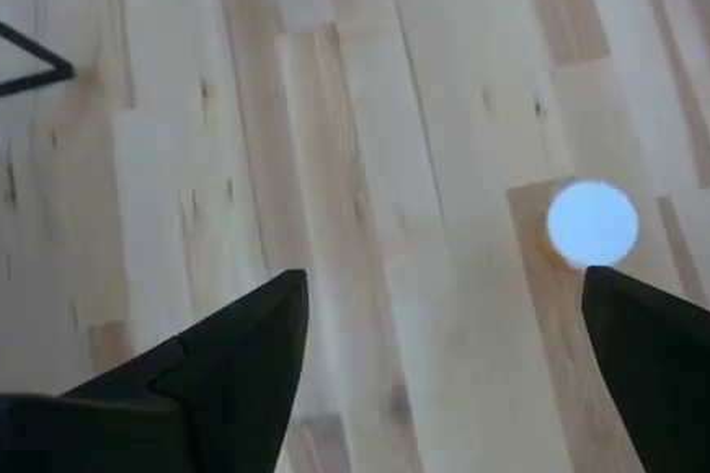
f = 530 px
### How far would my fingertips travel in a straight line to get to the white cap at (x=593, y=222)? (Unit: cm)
18.5 cm

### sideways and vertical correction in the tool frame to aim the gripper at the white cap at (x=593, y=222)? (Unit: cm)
right: 9.0 cm; down: 4.7 cm

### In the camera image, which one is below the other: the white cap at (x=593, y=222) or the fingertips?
the fingertips

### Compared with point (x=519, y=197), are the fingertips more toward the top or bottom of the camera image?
bottom

